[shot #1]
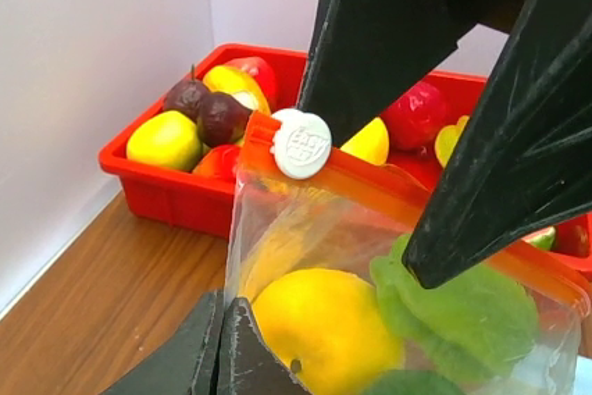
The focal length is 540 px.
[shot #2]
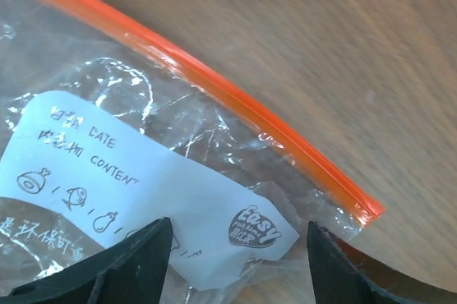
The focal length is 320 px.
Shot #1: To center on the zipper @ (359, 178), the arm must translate right.
